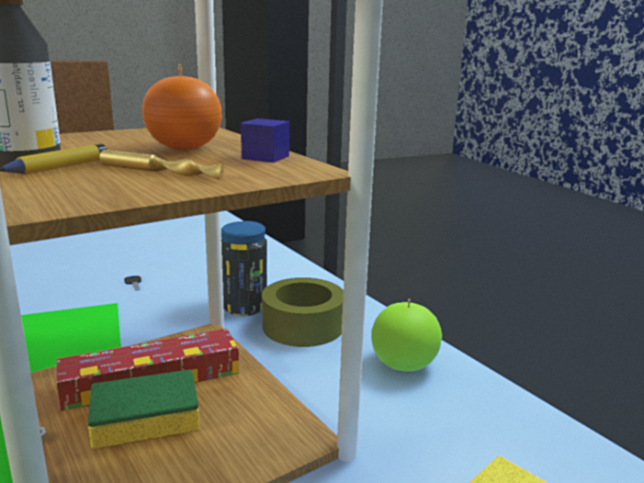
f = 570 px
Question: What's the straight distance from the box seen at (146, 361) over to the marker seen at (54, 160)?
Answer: 25.5 centimeters.

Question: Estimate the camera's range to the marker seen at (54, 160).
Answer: 44.0 centimeters.

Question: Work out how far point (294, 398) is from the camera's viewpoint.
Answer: 61.2 centimeters.

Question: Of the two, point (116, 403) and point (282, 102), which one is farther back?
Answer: Point (282, 102).

